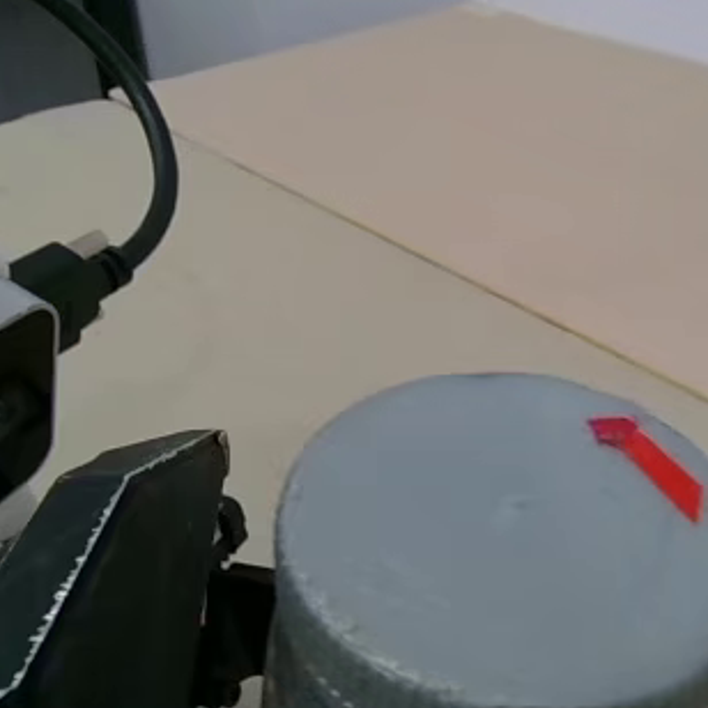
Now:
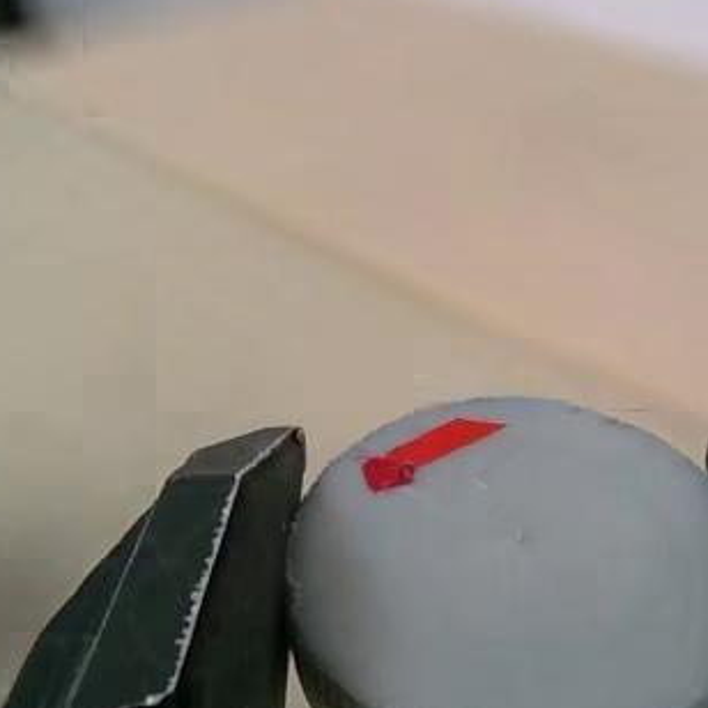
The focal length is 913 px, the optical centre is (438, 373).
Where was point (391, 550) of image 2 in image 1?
moved
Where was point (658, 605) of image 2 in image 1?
moved
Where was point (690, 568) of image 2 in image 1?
moved
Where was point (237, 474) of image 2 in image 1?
on the gripper
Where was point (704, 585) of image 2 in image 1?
moved
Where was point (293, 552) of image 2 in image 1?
on the gripper
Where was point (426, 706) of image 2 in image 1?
moved
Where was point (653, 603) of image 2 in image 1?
moved
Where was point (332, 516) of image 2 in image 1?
moved
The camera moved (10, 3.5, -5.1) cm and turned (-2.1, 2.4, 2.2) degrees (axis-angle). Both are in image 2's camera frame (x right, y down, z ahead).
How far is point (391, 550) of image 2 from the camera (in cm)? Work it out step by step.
In image 1: it moved, so can't triangulate
Depth by eye ≈ 8.7 cm
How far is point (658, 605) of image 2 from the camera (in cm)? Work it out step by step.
In image 1: it moved, so can't triangulate
Depth by eye ≈ 8.1 cm
